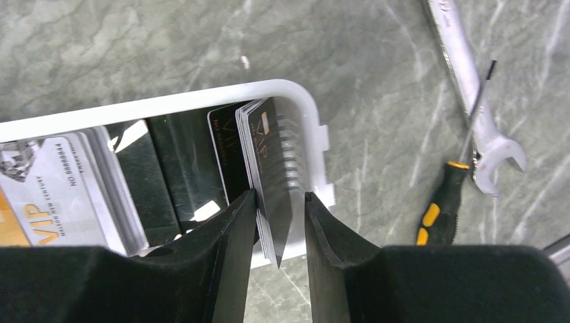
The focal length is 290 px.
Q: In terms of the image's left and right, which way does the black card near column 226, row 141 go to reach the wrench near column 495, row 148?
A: right
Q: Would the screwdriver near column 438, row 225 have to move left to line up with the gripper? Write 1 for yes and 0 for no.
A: 1
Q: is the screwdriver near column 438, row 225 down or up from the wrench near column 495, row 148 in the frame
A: down
